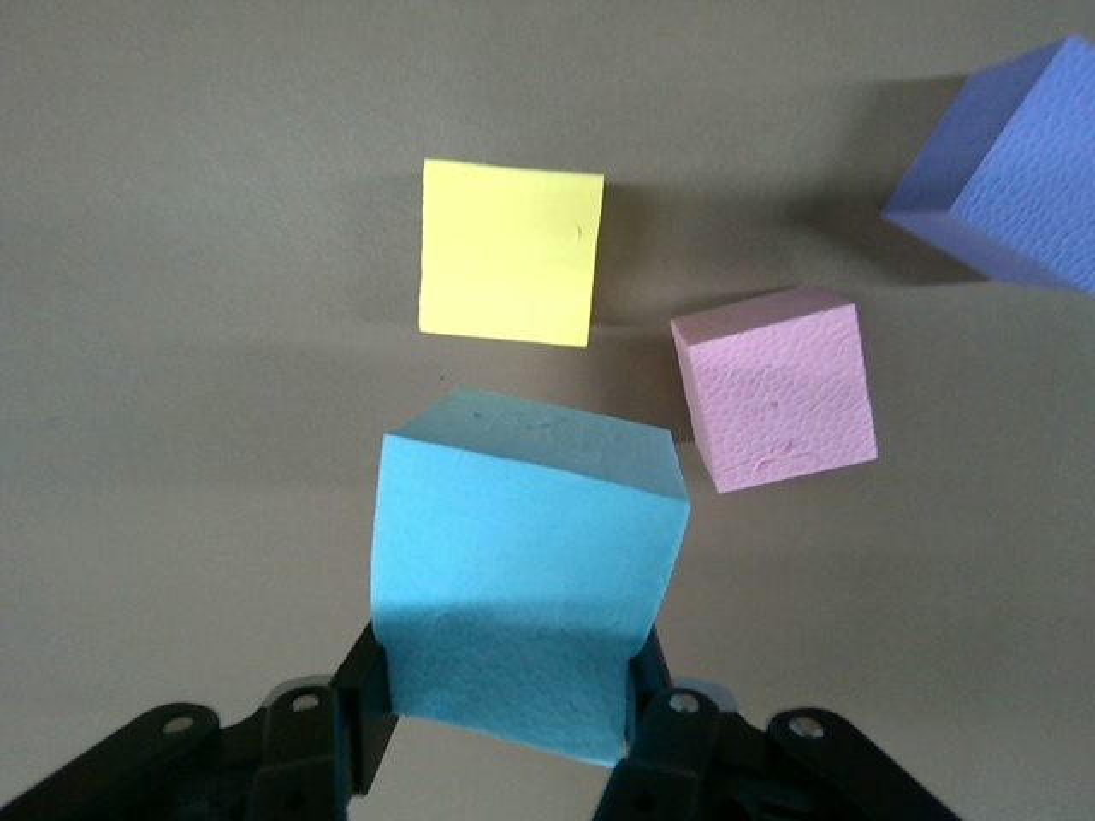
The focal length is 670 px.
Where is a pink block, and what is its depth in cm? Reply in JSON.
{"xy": [774, 375], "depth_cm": 23.7}
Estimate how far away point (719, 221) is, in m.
0.281
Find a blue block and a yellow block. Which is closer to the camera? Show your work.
Blue block: at (531, 522), depth ≈ 12.4 cm
Yellow block: at (507, 231), depth ≈ 23.0 cm
Compare the depths: 12.4 < 23.0
Closer to the camera: blue block
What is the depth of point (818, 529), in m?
0.320
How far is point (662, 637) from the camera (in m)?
0.342
